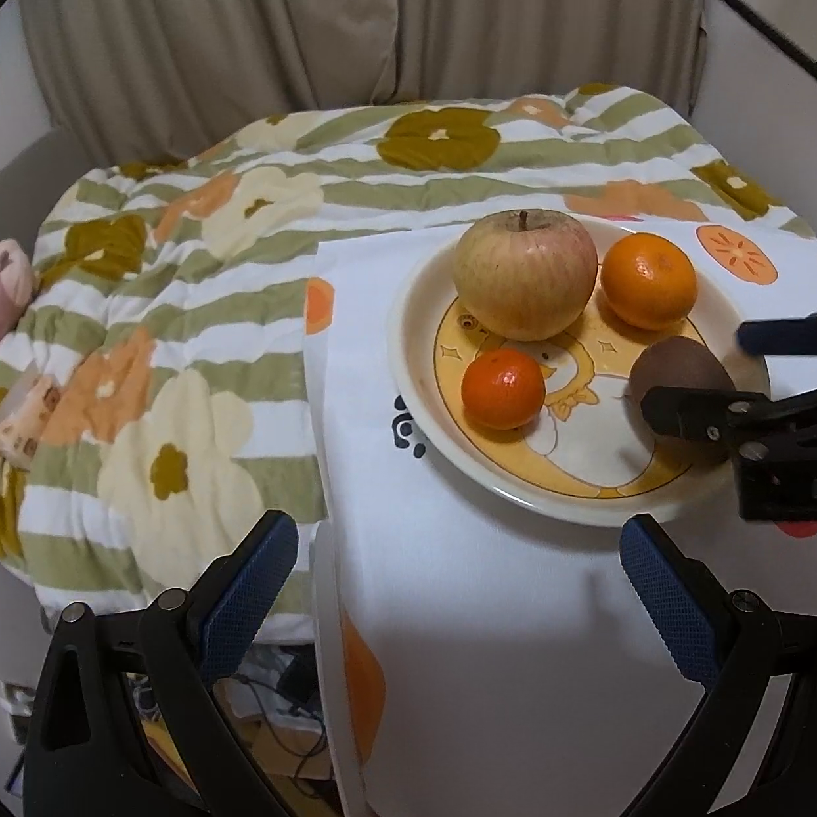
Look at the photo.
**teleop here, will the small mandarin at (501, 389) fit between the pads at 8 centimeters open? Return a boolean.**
true

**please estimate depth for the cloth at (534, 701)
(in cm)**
12.7 centimeters

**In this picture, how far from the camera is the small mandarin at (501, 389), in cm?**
16.5 centimeters

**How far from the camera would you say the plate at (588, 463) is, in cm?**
17.7 centimeters

